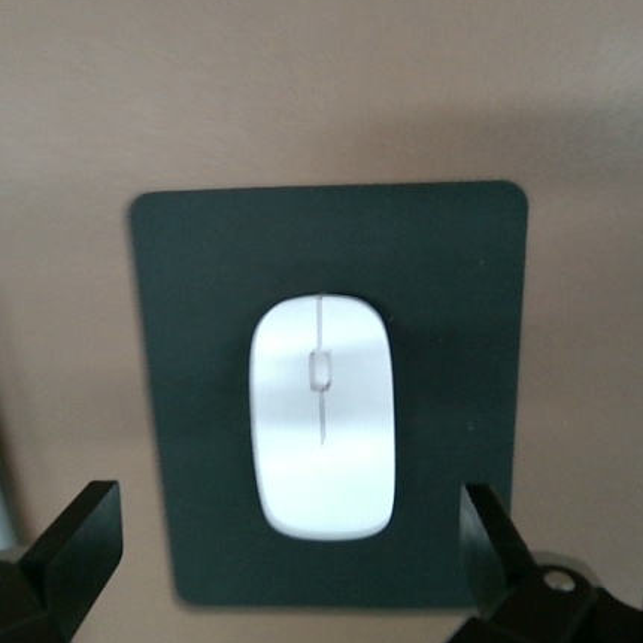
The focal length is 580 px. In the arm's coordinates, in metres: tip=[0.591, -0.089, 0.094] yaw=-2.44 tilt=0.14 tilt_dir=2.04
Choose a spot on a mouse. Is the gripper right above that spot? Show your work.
Mouse: at (322, 418)
Going straight down, the gripper lands at: (307, 409)
Offset right in the picture ≈ 0.006 m
Offset up in the picture ≈ -0.005 m
Picture right, in the arm's axes = (cos(yaw), sin(yaw)) = (cos(-2.44), sin(-2.44)) = (-0.764, -0.645)
Picture up, in the arm's axes = (-sin(yaw), cos(yaw)) = (0.645, -0.764)
Move = offset right * picture right + offset up * picture up = 0.006 * (-0.764, -0.645) + (-0.005) * (0.645, -0.764) = (-0.008, 0.000) m
Target = tip + move = (0.591, -0.089) + (-0.008, 0.000) = (0.583, -0.089) m
Distance to move = sqrt((-0.008)^2 + 0.000^2) = 0.008 m
Lined up (within 0.02 m)? 0.008 < 0.02, so yes
